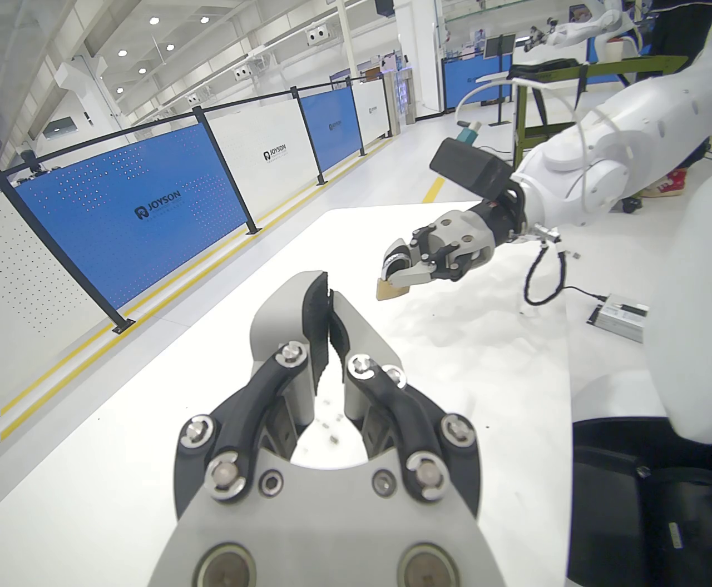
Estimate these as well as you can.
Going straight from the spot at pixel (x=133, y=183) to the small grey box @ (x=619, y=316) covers 275.7 centimeters.
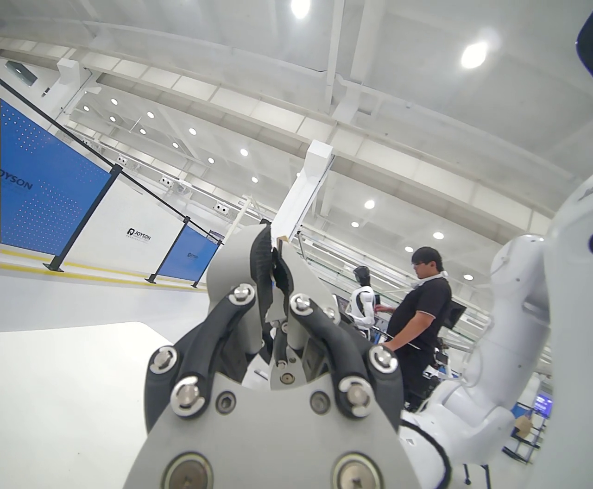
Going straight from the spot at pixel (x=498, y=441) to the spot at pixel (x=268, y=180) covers 748.7 centimeters.
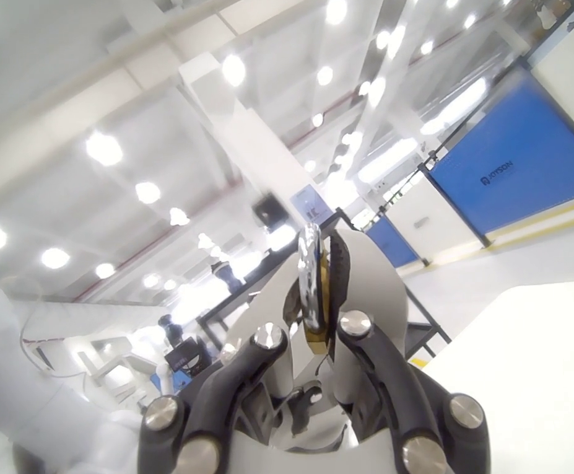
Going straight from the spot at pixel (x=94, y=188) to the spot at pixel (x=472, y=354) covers 516.8 centimeters.
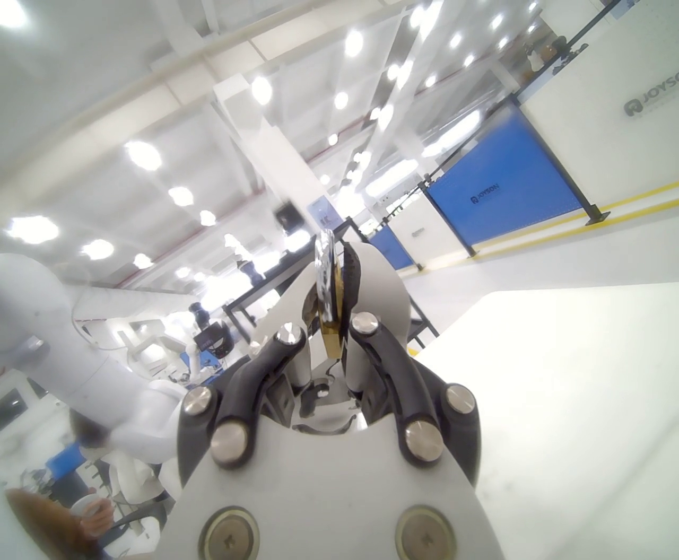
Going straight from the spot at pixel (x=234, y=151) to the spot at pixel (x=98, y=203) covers 233.5 centimeters.
